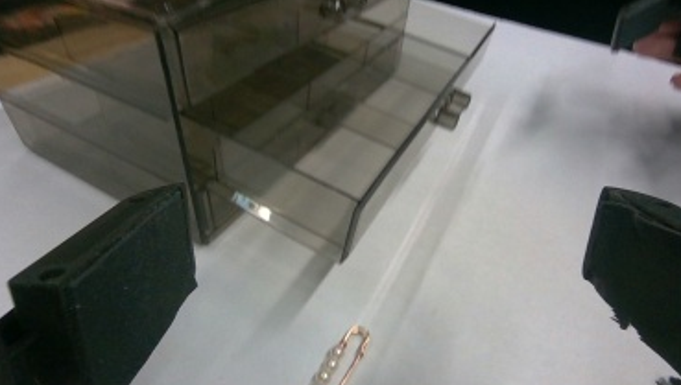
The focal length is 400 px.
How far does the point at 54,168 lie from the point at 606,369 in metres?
0.29

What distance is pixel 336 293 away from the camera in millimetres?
179

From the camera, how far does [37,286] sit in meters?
0.05

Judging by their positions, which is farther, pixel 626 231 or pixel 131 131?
pixel 131 131

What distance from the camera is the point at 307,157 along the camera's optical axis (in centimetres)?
24.7

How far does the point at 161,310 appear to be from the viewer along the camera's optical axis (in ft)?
0.25

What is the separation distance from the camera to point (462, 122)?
296 millimetres

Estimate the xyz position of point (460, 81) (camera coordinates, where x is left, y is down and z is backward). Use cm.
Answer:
(-7.2, -6.6, -23.5)

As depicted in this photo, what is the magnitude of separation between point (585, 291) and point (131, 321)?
0.20 metres

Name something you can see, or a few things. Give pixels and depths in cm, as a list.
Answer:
- pearl hair clip (334,367): 15.4 cm
- bottom drawer (347,161): 24.9 cm

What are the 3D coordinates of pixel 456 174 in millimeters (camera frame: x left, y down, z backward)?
(-73, -12, -249)

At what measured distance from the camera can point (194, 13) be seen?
134 mm

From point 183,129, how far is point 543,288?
17.6 cm

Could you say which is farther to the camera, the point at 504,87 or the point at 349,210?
the point at 504,87

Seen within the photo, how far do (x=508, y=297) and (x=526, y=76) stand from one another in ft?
0.85

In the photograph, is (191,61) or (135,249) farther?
(191,61)

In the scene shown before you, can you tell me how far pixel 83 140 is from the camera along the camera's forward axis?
189 millimetres

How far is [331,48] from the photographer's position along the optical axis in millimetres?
221
